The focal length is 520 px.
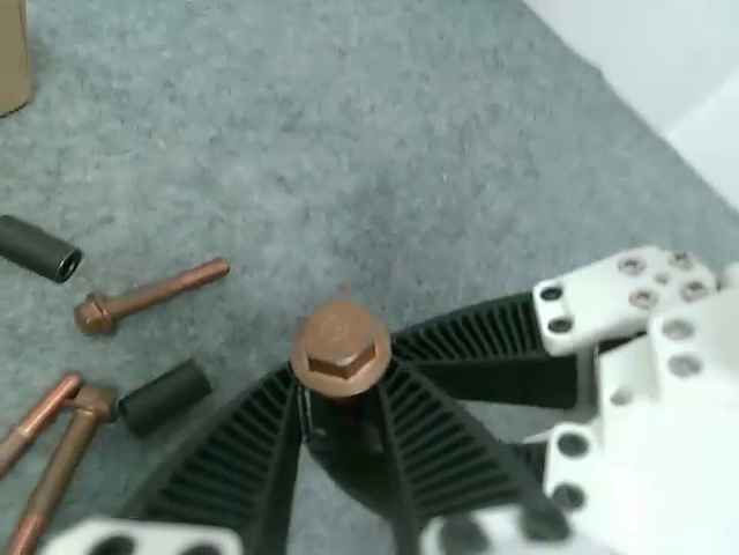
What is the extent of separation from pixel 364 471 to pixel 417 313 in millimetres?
197

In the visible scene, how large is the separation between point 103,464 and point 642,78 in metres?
0.61

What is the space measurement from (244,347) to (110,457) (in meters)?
0.07

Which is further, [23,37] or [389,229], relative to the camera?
[389,229]

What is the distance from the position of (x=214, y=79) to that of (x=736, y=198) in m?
0.54

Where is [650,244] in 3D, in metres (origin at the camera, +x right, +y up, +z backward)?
(0.246, 0.029, -0.455)

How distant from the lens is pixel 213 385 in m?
0.25

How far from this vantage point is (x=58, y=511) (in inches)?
7.85

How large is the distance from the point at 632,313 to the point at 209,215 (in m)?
0.23

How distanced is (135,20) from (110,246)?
180 mm

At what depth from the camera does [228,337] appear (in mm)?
261

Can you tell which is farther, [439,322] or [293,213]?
[293,213]

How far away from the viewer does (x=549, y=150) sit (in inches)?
18.41

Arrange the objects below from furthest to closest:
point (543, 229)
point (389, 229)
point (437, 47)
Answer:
point (437, 47), point (543, 229), point (389, 229)

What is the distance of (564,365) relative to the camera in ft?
0.41

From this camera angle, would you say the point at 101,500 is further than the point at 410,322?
No

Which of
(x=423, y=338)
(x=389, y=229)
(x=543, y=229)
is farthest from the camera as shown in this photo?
(x=543, y=229)

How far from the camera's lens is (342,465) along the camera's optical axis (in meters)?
0.12

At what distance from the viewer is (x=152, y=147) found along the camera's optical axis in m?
0.30

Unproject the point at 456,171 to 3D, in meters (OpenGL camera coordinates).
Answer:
(0.068, 0.082, -0.401)

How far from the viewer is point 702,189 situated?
1.788ft

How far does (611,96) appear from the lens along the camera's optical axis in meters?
0.57

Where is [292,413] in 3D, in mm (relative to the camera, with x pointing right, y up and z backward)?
(-15, -28, -107)
